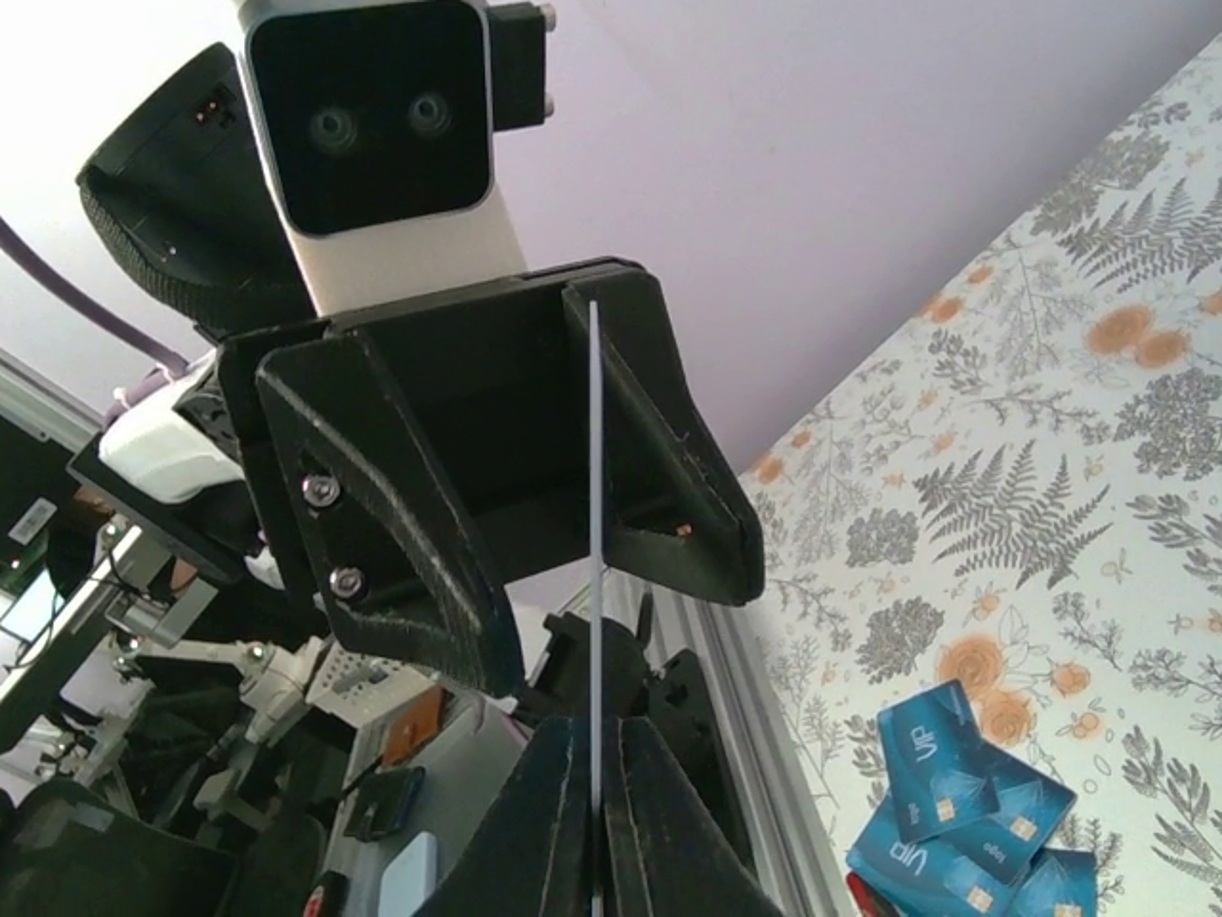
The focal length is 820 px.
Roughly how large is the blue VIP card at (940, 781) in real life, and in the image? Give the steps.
Physical size ≈ 7.9 cm
Endpoints: (918, 693), (952, 829)
Size in the image = sqrt((952 - 918)^2 + (829 - 693)^2) = 140 px
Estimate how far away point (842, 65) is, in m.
0.670
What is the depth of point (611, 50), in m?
0.655
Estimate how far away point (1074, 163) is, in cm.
71.4
